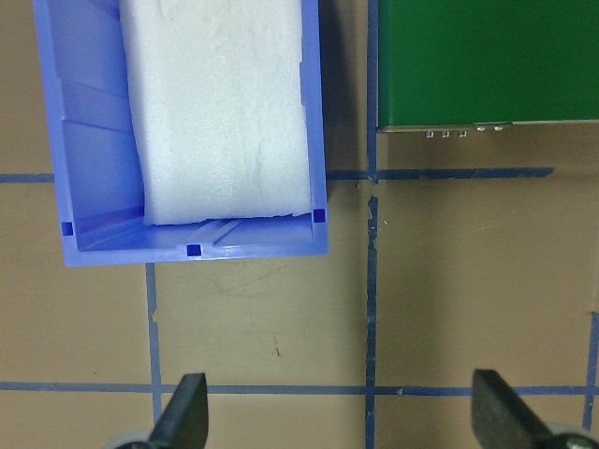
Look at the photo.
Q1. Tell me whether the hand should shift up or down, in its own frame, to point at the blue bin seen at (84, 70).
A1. Shift up.

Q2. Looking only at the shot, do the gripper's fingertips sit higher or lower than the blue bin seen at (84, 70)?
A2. The gripper's fingertips are lower in the shot.

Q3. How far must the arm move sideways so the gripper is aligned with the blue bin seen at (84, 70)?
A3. Around 18.8 cm to the left.

